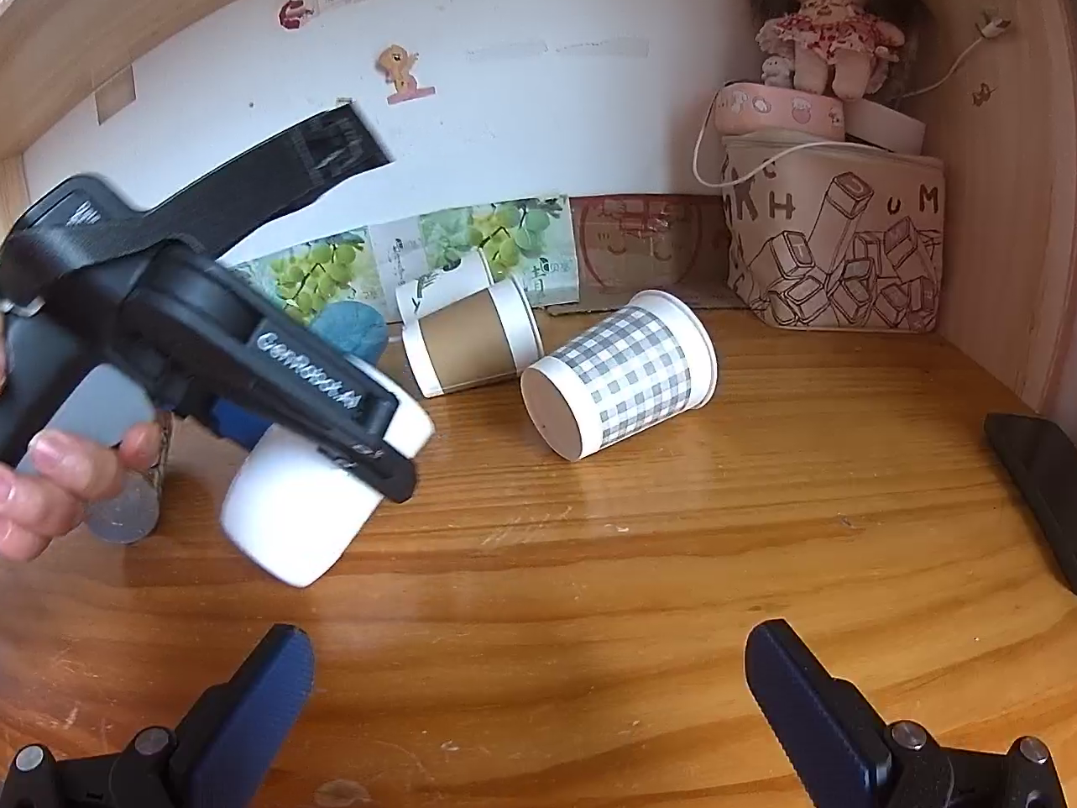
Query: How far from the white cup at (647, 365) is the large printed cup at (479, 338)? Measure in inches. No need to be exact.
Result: 5 in
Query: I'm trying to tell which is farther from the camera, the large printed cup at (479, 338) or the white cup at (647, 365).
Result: the large printed cup
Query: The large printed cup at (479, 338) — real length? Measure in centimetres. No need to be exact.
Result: 8 cm
